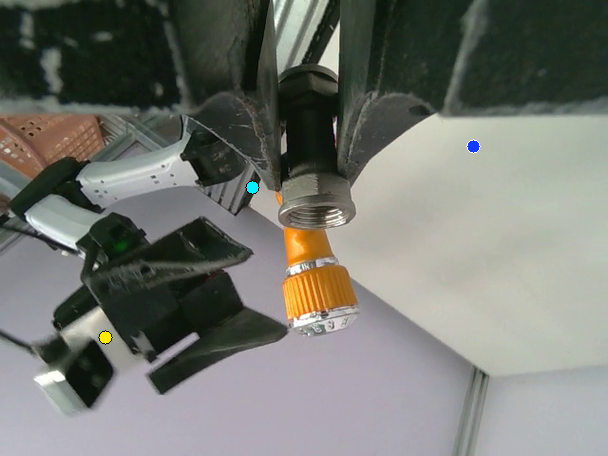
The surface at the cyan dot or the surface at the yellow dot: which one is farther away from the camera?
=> The surface at the cyan dot.
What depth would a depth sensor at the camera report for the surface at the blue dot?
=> 47.7 centimeters.
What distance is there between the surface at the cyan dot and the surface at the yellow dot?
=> 53.7 centimeters.
